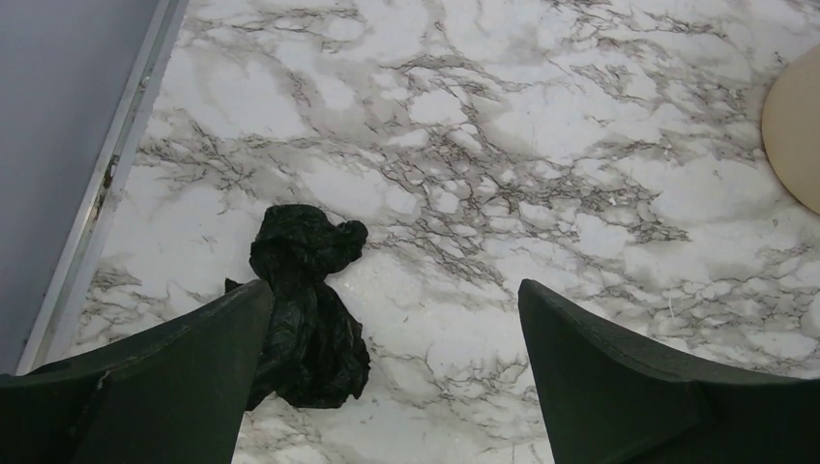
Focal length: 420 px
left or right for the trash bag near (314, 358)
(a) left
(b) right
a
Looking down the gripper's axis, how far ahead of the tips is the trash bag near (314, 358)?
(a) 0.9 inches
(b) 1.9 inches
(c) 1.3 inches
b
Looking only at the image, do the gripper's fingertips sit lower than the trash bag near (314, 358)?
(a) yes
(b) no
b
